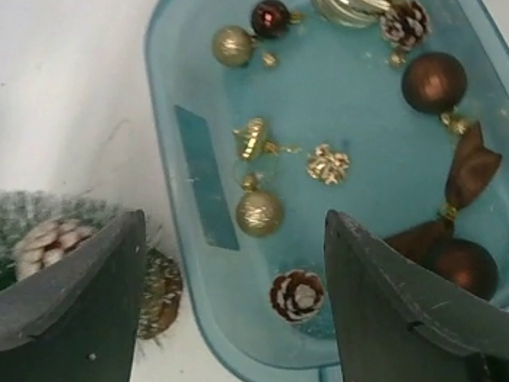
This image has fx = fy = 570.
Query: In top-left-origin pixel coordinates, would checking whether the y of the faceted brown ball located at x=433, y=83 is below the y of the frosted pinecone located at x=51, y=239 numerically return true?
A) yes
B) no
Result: A
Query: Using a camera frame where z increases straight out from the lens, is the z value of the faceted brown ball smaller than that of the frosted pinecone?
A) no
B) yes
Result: A
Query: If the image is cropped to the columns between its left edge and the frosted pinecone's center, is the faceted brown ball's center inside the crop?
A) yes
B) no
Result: B
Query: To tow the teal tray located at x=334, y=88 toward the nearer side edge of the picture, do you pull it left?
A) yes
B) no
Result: B
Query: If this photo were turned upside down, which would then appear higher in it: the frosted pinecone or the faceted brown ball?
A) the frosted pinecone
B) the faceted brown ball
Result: A
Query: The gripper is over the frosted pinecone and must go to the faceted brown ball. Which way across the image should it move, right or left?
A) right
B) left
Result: A
